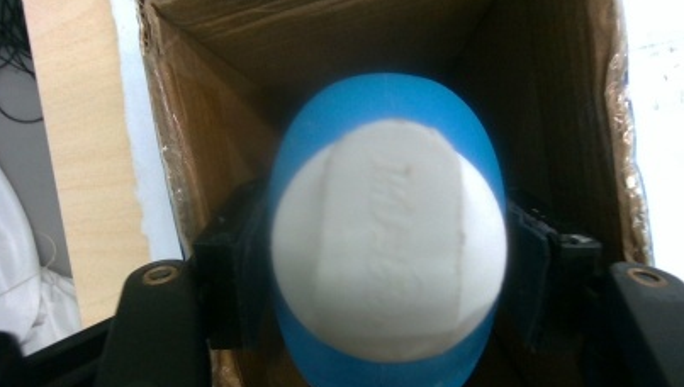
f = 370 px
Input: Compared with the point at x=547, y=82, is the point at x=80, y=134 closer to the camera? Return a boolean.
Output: False
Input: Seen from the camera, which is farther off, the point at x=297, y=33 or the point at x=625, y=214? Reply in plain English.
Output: The point at x=297, y=33 is the farther one.
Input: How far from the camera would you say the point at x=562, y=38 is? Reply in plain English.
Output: Approximately 85 millimeters.
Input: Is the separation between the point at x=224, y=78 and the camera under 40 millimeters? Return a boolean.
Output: False
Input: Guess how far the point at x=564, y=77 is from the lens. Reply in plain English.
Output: 87 millimeters.
